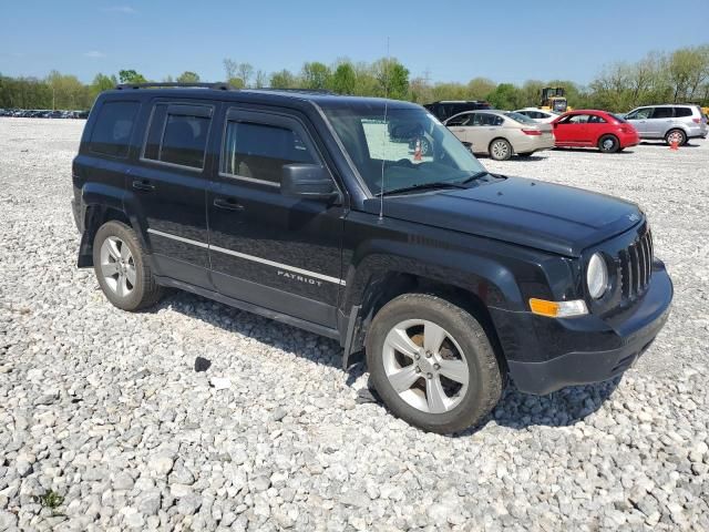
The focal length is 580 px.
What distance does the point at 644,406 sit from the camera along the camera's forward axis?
3.87m

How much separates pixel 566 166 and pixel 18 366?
1584 centimetres

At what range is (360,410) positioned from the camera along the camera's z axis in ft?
12.6

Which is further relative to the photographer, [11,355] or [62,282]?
[62,282]

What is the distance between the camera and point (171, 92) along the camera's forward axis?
4.82 metres

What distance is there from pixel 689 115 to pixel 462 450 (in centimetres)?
2567

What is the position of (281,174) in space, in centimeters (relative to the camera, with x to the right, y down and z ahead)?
(-46, -58, 371)

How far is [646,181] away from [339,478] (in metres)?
13.4

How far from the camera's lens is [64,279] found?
20.7 ft

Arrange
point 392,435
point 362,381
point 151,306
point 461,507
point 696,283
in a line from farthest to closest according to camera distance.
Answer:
point 696,283, point 151,306, point 362,381, point 392,435, point 461,507

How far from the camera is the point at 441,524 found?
112 inches

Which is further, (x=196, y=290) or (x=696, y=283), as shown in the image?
(x=696, y=283)

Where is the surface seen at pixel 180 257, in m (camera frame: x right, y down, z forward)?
(-1.42, -0.07, 4.72)

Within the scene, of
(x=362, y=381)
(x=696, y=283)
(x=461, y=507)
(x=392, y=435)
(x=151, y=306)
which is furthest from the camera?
(x=696, y=283)

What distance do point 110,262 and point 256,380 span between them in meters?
2.17

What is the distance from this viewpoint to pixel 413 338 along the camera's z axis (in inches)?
140

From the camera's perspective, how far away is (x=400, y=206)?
3.50 metres

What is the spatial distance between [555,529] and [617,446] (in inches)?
34.7

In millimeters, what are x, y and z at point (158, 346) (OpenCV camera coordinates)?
(-1589, 653, 4723)

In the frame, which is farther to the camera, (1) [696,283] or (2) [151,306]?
(1) [696,283]

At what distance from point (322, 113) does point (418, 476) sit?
236cm

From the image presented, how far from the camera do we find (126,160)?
5.00 m

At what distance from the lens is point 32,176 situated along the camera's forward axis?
14406mm
